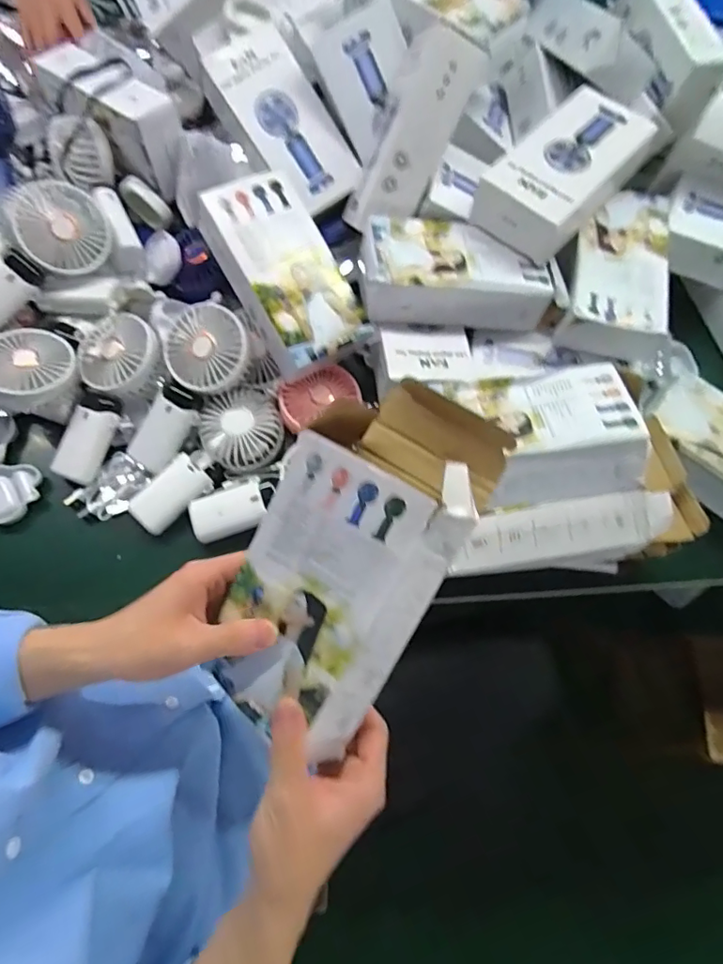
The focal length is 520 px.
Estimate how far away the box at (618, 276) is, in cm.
59.6
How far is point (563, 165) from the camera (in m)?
0.542
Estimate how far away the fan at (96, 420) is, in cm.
57.3
